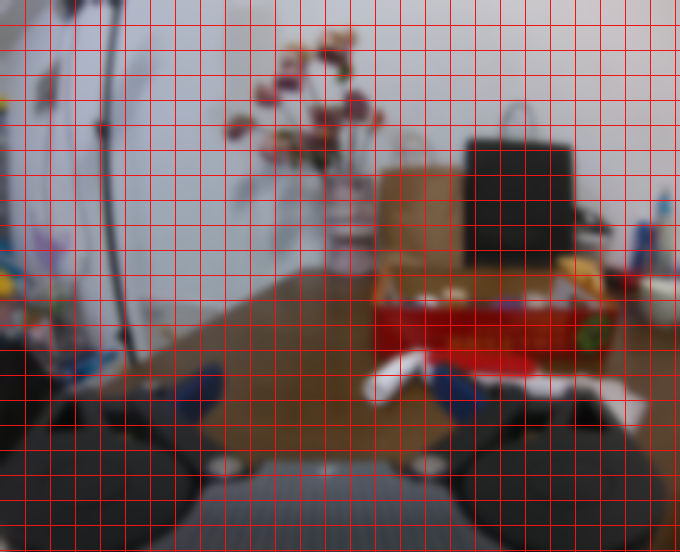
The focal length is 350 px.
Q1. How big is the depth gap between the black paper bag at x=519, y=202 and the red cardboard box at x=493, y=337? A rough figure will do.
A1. 304 millimetres

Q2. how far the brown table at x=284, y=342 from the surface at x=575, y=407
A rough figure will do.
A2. 429 millimetres

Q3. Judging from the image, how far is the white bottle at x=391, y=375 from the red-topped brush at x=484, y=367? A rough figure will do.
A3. 97 millimetres

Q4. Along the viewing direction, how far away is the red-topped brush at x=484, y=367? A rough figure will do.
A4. 324 millimetres

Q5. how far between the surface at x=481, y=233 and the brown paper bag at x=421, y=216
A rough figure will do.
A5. 150 millimetres

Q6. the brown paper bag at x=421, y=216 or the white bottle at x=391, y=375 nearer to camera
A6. The white bottle

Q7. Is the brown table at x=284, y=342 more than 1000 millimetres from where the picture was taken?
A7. No

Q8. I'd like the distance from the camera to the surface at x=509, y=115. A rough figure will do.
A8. 728 millimetres

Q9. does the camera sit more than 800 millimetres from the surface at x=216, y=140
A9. Yes

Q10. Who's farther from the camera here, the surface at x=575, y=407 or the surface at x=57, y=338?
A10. The surface at x=57, y=338

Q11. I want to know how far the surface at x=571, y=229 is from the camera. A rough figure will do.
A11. 648 millimetres

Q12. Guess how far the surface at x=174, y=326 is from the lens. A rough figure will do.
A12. 1207 millimetres

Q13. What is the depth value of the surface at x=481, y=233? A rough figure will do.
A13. 723 millimetres

